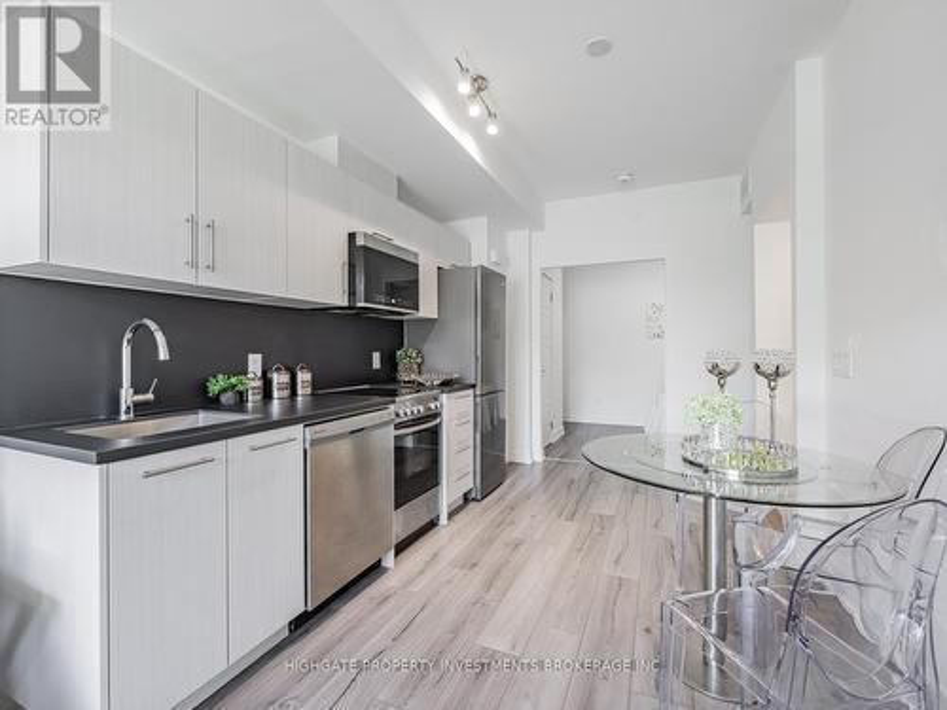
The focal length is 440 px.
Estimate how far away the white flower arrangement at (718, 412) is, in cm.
171.6
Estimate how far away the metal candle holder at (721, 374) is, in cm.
219.9
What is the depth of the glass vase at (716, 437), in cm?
176.1
